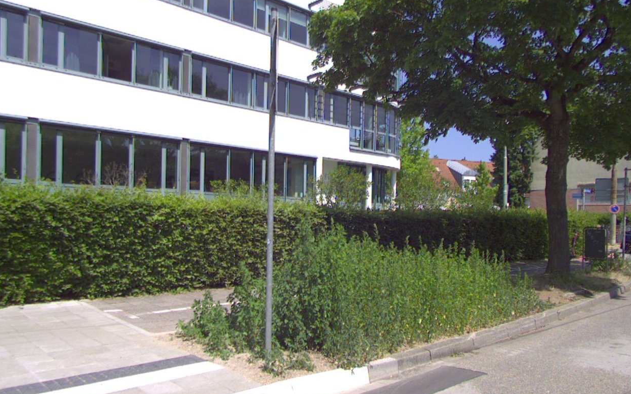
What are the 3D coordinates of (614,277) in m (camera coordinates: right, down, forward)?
(7.38, 1.94, 13.07)

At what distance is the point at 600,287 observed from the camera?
38.2 feet

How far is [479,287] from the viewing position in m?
7.70

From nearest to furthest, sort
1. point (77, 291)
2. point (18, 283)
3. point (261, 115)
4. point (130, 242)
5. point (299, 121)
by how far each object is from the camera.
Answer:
point (18, 283), point (77, 291), point (130, 242), point (261, 115), point (299, 121)

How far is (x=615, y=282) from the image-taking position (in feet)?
41.5

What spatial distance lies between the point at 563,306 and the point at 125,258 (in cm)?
778

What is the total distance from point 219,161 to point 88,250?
56.5 feet

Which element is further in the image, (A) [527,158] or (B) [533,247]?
(A) [527,158]

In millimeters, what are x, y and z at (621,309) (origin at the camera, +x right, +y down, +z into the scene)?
(5632, 2006, 9731)

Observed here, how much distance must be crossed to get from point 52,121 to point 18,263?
29.4ft

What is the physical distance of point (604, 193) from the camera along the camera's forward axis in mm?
41062

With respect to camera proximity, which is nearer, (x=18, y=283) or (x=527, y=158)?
(x=18, y=283)

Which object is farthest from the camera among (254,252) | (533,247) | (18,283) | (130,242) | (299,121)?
(299,121)

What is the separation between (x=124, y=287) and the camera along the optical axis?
838 cm

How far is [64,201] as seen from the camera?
294 inches

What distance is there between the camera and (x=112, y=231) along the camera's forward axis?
26.8 ft

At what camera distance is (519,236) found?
60.7ft

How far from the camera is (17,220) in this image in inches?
279

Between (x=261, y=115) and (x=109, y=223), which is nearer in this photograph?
(x=109, y=223)

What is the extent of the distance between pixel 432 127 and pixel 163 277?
19.6ft

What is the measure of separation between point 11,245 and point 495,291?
724cm

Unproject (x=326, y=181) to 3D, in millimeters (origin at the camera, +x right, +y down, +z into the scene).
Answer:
(496, -680, 24297)

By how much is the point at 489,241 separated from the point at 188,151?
1274cm
